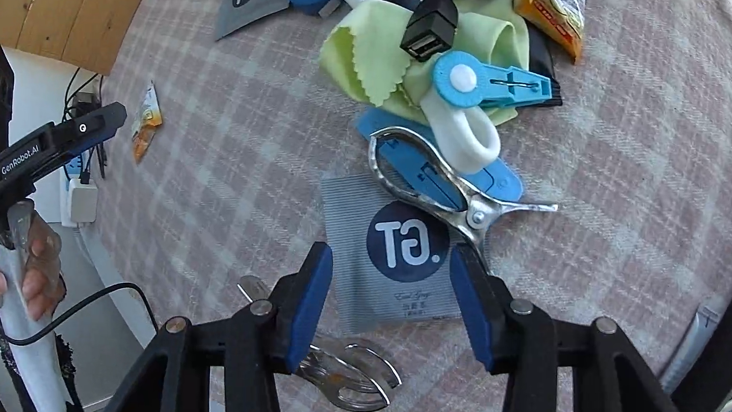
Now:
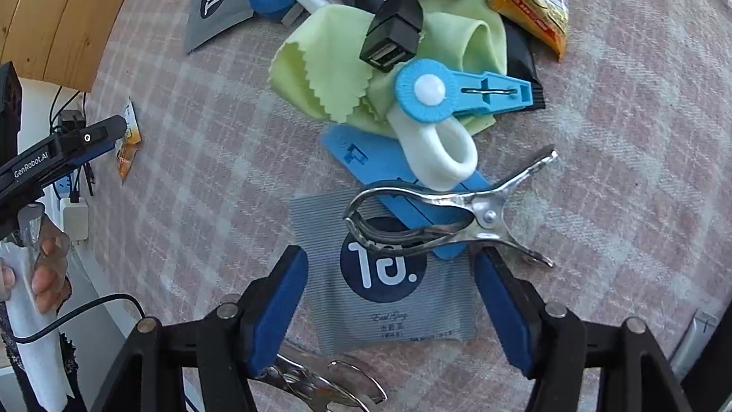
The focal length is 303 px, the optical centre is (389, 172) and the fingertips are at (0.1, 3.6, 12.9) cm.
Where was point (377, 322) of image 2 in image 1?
[400, 301]
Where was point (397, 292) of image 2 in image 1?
[420, 271]
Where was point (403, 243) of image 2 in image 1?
[428, 224]
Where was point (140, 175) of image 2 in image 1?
[158, 156]
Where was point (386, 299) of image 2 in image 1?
[410, 278]
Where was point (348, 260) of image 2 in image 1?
[374, 240]
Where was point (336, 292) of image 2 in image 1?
[361, 271]
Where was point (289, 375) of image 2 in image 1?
[303, 361]
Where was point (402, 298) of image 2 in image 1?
[425, 277]
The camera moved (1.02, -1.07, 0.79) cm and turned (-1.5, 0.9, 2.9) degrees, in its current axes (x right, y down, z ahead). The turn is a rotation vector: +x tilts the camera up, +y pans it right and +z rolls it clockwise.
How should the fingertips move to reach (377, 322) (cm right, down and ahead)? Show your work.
Match in image 1: (400, 301)
Lens distortion: too large to triangulate
Depth by eye ~ 12.1 cm
Right of the camera ~ -0.5 cm
Down from the camera ~ 6.6 cm
Offset = (right, down, depth) - fingertips = (-0.5, 6.6, 12.1) - (0.1, 3.6, 12.9) = (-0.6, 3.0, -0.8) cm
Between the fingers? no
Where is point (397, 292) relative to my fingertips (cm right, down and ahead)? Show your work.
Match in image 1: (420, 271)
Lens distortion: too large to triangulate
Depth by eye ~ 12.0 cm
Right of the camera ~ 0.3 cm
Down from the camera ~ 5.0 cm
Offset = (right, down, depth) - fingertips = (0.3, 5.0, 12.0) - (0.1, 3.6, 12.9) = (0.2, 1.4, -0.9) cm
Between the fingers? maybe
